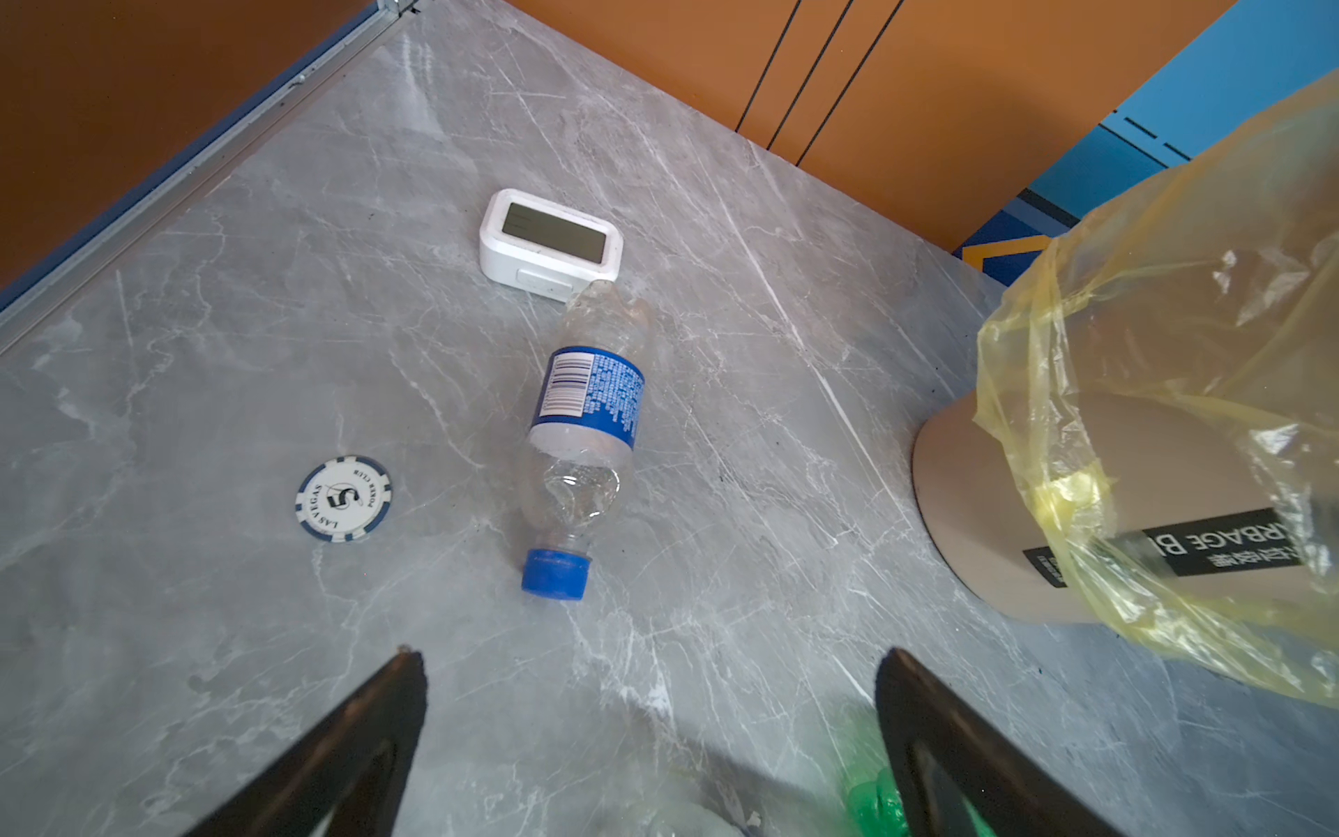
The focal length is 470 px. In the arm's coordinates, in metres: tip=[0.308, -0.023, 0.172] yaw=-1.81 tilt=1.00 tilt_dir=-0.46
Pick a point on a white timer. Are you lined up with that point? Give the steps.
White timer: pixel (551, 243)
Spot straight below the gripper: (540, 682)
Offset right in the image ≈ -0.023 m (measured in the arm's xy plane; from this camera angle, the point appears right of the landing spot)
Offset up in the image ≈ 0.233 m
Image right, in the arm's axes = (cos(yaw), sin(yaw)) = (cos(-1.81), sin(-1.81)) = (-0.237, -0.972)
Image up, in the arm's axes = (-sin(yaw), cos(yaw)) = (0.972, -0.237)
Move = offset right × image right + offset up × image up = -0.023 × (-0.237, -0.972) + 0.233 × (0.972, -0.237) = (0.232, -0.033) m
Goal = tip + move = (0.308, -0.023) + (0.232, -0.033) = (0.540, -0.056) m
Distance to move = √(0.232² + (-0.033)²) = 0.234 m
Lined up (within 0.02 m)? 0.234 ≥ 0.02, so no
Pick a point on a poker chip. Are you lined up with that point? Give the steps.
Poker chip: pixel (344, 497)
Spot straight below the gripper: (540, 682)
Offset right in the image ≈ -0.104 m
Offset up in the image ≈ 0.076 m
Image right, in the arm's axes = (cos(yaw), sin(yaw)) = (cos(-1.81), sin(-1.81)) = (-0.237, -0.972)
Image up, in the arm's axes = (-sin(yaw), cos(yaw)) = (0.972, -0.237)
Move = offset right × image right + offset up × image up = -0.104 × (-0.237, -0.972) + 0.076 × (0.972, -0.237) = (0.099, 0.083) m
Goal = tip + move = (0.308, -0.023) + (0.099, 0.083) = (0.407, 0.060) m
Distance to move = √(0.099² + 0.083²) = 0.129 m
Lined up (within 0.02 m)? 0.129 ≥ 0.02, so no
